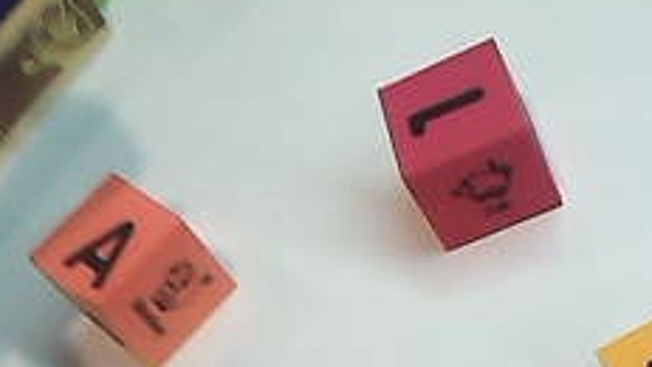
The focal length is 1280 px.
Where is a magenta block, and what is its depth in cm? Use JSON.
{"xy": [475, 173], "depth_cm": 47.7}
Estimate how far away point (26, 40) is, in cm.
63.8
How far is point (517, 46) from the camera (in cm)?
56.0
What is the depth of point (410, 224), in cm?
52.7
